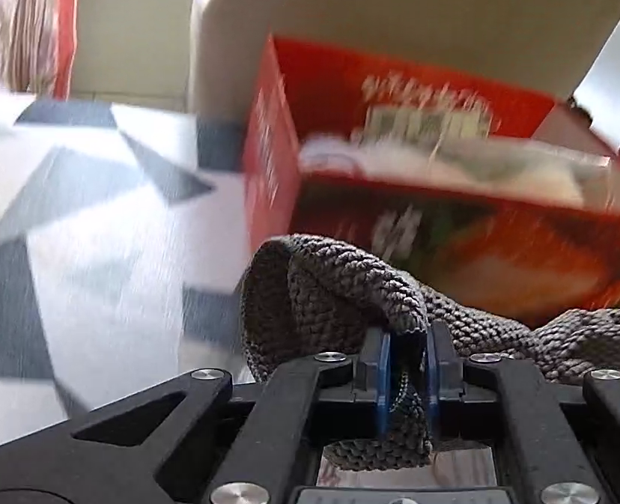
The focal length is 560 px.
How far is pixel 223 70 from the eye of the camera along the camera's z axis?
612mm

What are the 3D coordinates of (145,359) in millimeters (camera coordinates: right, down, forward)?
(-103, 67, 333)

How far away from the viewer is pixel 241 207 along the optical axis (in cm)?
48.0

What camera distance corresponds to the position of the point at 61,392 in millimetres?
296

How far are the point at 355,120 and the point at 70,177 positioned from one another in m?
0.27

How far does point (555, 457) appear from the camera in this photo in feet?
0.22

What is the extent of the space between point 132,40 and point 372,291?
5.743ft

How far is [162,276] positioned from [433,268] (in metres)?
0.19

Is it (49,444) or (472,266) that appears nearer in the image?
(49,444)

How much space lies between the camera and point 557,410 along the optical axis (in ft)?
0.26

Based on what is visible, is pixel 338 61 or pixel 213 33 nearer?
pixel 338 61

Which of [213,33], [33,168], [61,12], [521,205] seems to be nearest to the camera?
[521,205]

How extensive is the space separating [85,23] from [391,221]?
1.63 metres

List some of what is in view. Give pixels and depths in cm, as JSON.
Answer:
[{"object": "table", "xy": [41, 234], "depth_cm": 39.2}, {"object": "red box", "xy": [490, 219], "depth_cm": 32.5}, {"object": "grey knitted cloth", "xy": [333, 287], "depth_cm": 15.8}]

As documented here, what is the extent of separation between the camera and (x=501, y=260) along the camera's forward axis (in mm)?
348

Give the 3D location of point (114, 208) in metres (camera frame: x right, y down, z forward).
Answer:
(-0.161, -0.033, 0.440)

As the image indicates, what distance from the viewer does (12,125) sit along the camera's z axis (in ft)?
1.63

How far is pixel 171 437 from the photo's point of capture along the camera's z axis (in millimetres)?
78
